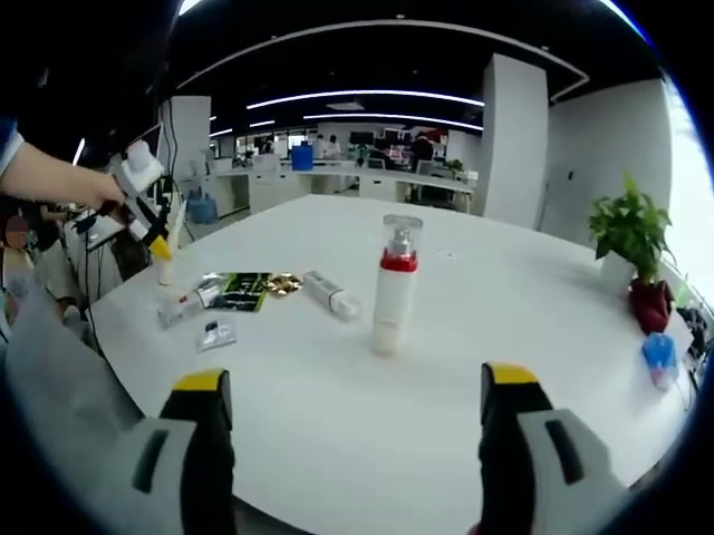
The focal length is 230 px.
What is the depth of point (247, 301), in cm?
35.8
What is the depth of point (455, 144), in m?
4.73
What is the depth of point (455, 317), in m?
0.35
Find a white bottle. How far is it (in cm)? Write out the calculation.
Pixel: (397, 264)
Opposite edges: (377, 283), (414, 287)
Apparent size = sqrt((414 - 377)^2 + (287 - 283)^2) = 37 px
Physical size: about 4.0 cm
Distance = focal length * physical size / apparent size = 230 * 4.0 / 37 = 24.9 cm
